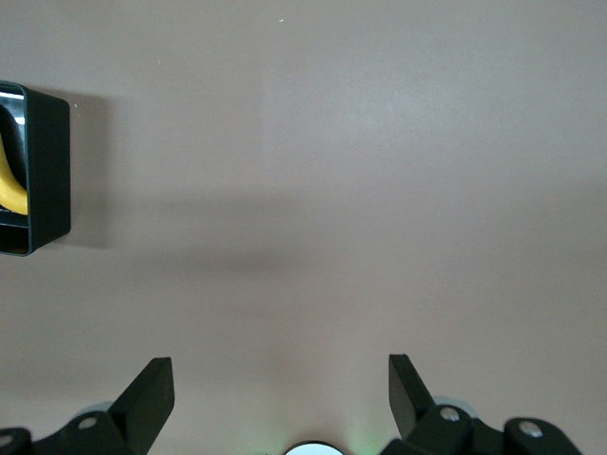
By my estimate, point x=321, y=236 is 61.2 centimetres from the camera.
The image puts point x=50, y=305 at a depth of 66.2 centimetres.
Between point x=478, y=211 and point x=222, y=412, the more distant from the lens is point x=222, y=412.
